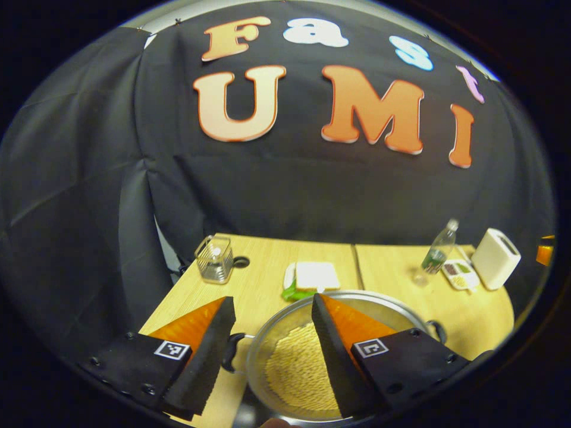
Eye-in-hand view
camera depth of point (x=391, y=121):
47.2 cm
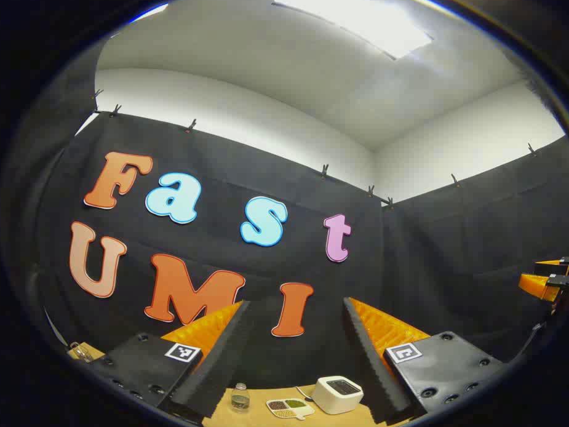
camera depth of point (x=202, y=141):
77.8 cm
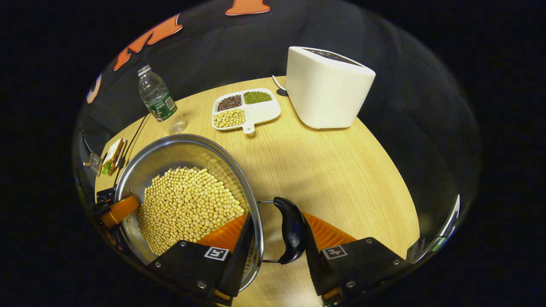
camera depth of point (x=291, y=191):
19.2 cm
